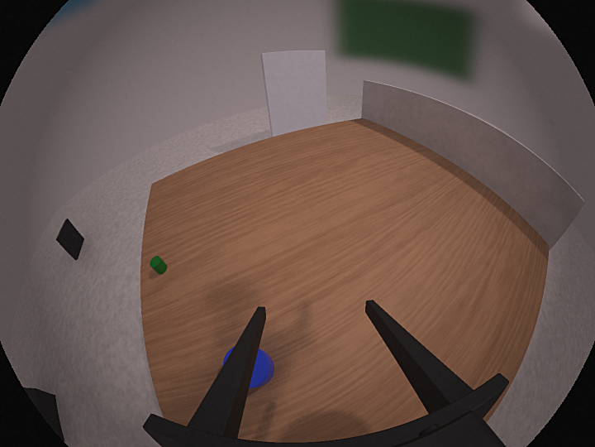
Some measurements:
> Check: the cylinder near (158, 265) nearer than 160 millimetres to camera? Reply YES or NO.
NO
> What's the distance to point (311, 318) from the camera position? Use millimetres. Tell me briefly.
Depth: 220 millimetres.
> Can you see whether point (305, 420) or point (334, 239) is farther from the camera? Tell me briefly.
Point (334, 239) is farther.
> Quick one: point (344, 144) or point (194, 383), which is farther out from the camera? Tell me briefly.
Point (344, 144), by depth.
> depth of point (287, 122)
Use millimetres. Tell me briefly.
1758 millimetres, roughly.
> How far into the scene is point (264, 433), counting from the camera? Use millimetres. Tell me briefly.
123 millimetres from the camera.
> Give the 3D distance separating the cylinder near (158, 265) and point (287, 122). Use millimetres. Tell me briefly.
Just about 1829 millimetres.
